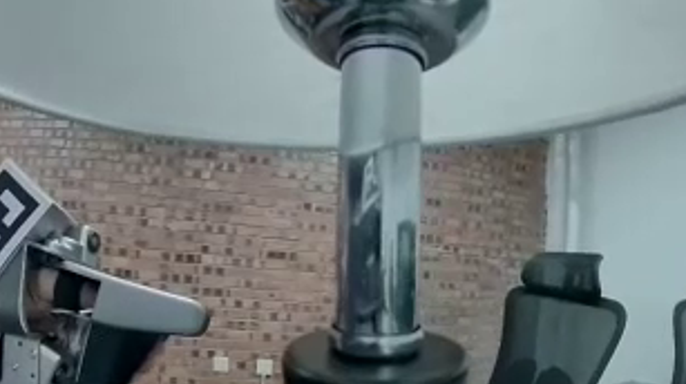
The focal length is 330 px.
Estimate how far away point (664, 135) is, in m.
1.475
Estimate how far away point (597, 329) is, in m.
0.968
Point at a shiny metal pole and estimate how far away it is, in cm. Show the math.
Pixel: (376, 206)
Edge pixels: (339, 197), (420, 197)
Apparent size = 420 - 339 = 81 px
Actual size ~ 1.7 cm
Distance = focal length * actual size / apparent size = 330 * 1.7 / 81 = 6.9 cm
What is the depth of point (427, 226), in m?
2.140
